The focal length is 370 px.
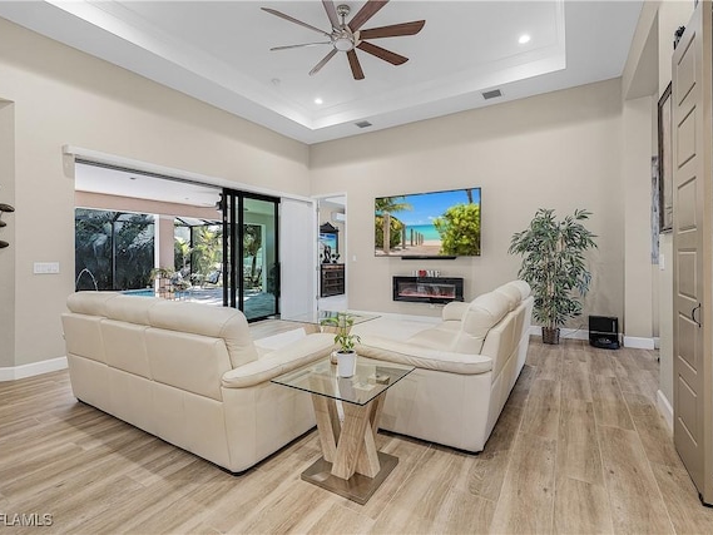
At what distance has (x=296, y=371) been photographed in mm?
2150

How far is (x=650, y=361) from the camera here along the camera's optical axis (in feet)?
12.8

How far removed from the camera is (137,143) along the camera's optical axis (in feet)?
15.4

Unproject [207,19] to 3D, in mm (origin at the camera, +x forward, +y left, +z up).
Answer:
(4090, 1632, 2727)

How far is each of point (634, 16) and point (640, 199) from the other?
6.56 ft

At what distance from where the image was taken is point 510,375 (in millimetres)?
2796

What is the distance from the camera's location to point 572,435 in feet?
7.86

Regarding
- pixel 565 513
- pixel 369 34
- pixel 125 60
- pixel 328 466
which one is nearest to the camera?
pixel 565 513

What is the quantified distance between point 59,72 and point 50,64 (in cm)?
9

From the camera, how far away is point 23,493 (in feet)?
6.33

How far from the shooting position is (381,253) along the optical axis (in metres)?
6.64

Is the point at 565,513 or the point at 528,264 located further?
the point at 528,264

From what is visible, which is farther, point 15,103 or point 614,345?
point 614,345

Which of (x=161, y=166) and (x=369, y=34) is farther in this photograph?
(x=161, y=166)

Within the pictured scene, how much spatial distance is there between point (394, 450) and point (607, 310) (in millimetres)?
4115

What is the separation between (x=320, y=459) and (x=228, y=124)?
534 cm

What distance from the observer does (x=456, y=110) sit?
5.86 meters

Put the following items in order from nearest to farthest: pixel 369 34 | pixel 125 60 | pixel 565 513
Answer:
pixel 565 513, pixel 369 34, pixel 125 60

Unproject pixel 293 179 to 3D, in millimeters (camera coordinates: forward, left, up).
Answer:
(7200, 1211, 1710)

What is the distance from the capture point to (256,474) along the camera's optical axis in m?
2.03

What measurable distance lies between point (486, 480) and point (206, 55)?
216 inches

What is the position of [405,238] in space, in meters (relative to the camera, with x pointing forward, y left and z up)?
(6.39, -0.86, 0.50)

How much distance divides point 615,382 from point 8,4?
657cm
